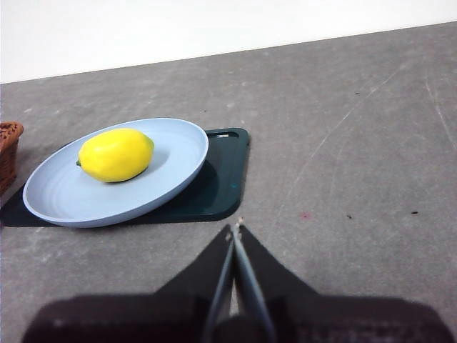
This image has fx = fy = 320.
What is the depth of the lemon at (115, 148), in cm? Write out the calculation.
Physical size ≈ 5.7 cm
Endpoints: (115, 128), (115, 181)
Size in pixels = 181 - 128 = 53 px
Depth = focal length × physical size / size in pixels = 320 × 5.7 / 53 = 34.4 cm
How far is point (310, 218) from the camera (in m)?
0.284
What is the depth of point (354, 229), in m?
0.267
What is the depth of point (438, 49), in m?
0.538
